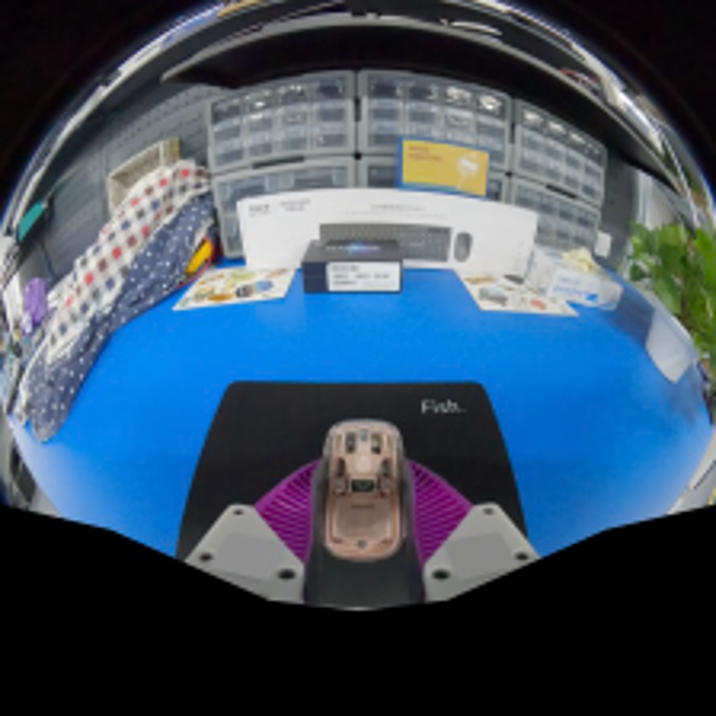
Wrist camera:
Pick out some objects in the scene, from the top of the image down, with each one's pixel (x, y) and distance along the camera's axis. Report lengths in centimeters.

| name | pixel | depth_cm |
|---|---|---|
| yellow box | [423, 164] | 35.4 |
| clear plastic drawer cabinet | [372, 171] | 42.0 |
| clear plastic drawer cabinet | [231, 190] | 43.3 |
| clear plastic drawer cabinet | [567, 225] | 44.1 |
| white keyboard box | [276, 231] | 43.8 |
| small black box | [375, 266] | 38.6 |
| sticker sheet | [222, 286] | 45.3 |
| sticker sheet | [513, 295] | 41.5 |
| black mouse pad | [260, 433] | 22.9 |

